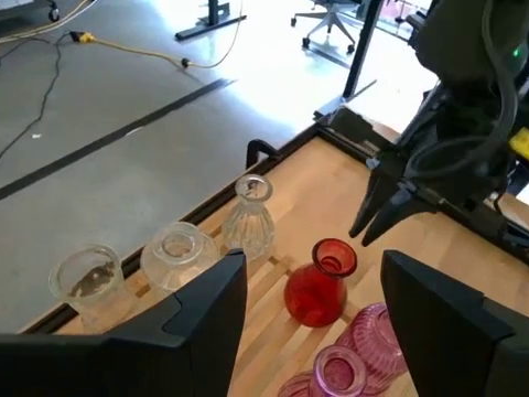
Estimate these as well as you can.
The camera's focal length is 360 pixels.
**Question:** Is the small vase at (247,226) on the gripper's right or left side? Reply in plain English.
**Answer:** The answer is left.

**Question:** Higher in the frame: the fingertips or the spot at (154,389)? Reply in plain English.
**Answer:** In the frame, the fingertips appear higher than the spot at (154,389).

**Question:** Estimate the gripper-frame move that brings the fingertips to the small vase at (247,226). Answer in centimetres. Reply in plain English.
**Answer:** The hand-frame displacement from the fingertips to the small vase at (247,226) is 4.8 centimeters to the left, 10.5 centimeters down and 26.6 centimeters forward.

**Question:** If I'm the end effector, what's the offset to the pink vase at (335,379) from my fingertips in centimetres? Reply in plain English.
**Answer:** Head 2.5 centimeters to the right, 13.2 centimeters down and 8.1 centimeters forward.

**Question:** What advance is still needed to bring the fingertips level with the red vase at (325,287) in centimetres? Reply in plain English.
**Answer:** Still 23.5 centimeters.

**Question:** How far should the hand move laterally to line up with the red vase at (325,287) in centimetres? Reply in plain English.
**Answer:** Close to 3.7 centimeters to the right.

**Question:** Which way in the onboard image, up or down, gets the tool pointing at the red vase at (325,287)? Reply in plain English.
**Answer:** I'd say down.

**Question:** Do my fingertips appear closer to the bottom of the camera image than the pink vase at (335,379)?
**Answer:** No.

